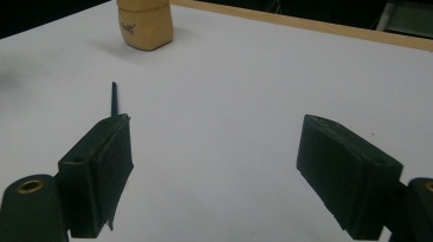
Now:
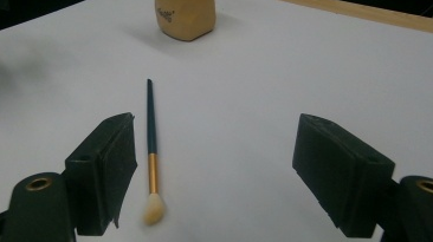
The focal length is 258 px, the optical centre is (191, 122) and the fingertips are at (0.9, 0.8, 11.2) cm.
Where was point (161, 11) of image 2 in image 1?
[124, 25]
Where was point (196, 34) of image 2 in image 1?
[157, 44]
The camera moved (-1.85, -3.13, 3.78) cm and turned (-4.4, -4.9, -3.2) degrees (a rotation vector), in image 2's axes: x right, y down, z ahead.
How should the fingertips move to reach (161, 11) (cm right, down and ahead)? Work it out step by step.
Match in image 1: (124, 25)
Lens distortion: small
With the camera's turn undone = (124, 25) rotated by (4.4, 4.9, 3.2) degrees = (151, 1)
Parallax in x = 151 - 161 = -10 px
Pixels from centre = 151 - 191 = -40 px
Depth = (focal length × move right - pixels from centre × move ahead) / parallax = (258 × (-1.85) - (-40) × 3.78) / (-10) = (-477.3 - (-151.2)) / (-10) = -326.1 / (-10) = 32.6 cm
Right of the camera ≈ -3.8 cm
Down from the camera ≈ -14.2 cm
Offset = (right, down, depth) - fingertips = (-3.8, -14.2, 32.6) - (0.9, 0.8, 11.2) = (-4.7, -15.0, 21.4) cm
Is that point where the fingertips would close? no
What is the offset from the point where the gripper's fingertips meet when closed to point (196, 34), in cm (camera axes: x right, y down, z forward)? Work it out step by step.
Match in image 1: (157, 44)
Lens distortion: small
With the camera's turn undone = (157, 44) rotated by (4.4, 4.9, 3.2) degrees = (184, 21)
Parallax in y = 21 - 34 = -13 px
Pixels from centre = 21 - 122 = -101 px
Depth = (focal length × move down - pixels from centre × move ahead) / parallax = (258 × (-3.13) - (-101) × 3.78) / (-13) = (-807.54 - (-381.78)) / (-13) = -425.76 / (-13) = 32.8 cm
Right of the camera = (x - centre x) × depth / focal length = (196 - 191) × 32.8 / 258 = 0.6 cm
Down from the camera = (y - centre y) × depth / focal length = (34 - 122) × 32.8 / 258 = -11.2 cm
Offset = (right, down, depth) - fingertips = (0.6, -11.2, 32.8) - (0.9, 0.8, 11.2) = (-0.3, -12.0, 21.6) cm
Is that point where the fingertips would close? no
